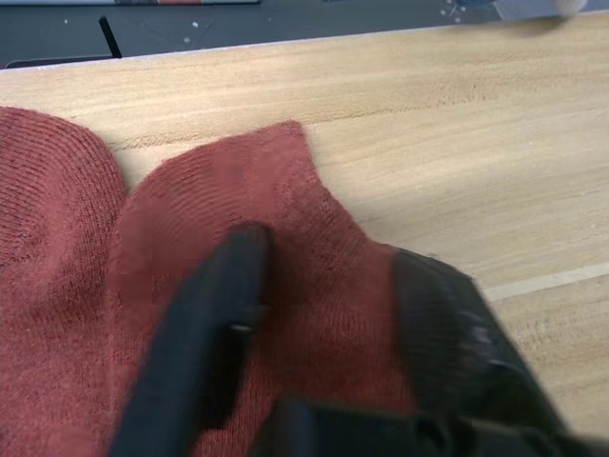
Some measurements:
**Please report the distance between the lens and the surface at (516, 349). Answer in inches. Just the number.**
2.5

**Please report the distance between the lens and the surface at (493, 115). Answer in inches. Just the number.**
5.2

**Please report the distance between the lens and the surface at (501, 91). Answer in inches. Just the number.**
5.3

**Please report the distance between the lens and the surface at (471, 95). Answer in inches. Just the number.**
5.3

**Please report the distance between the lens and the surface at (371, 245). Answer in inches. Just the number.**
3.8

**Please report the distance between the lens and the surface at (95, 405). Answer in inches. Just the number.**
3.2

